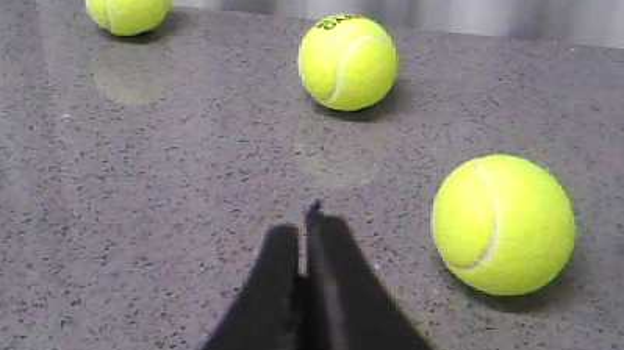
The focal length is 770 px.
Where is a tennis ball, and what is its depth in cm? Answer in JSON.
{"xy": [502, 217], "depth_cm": 35.0}
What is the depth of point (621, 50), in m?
0.643
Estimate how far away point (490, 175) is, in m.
0.365
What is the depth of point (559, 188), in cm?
36.9
